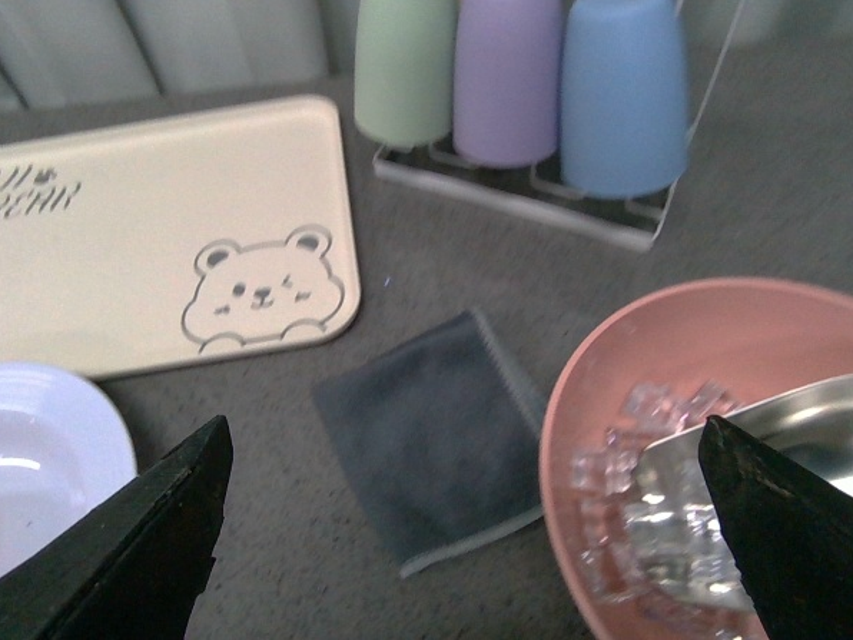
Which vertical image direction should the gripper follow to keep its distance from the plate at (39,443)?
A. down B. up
B. up
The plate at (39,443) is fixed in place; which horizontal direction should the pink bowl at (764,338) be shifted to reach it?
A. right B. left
B. left
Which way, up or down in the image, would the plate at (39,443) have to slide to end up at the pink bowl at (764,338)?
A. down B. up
B. up
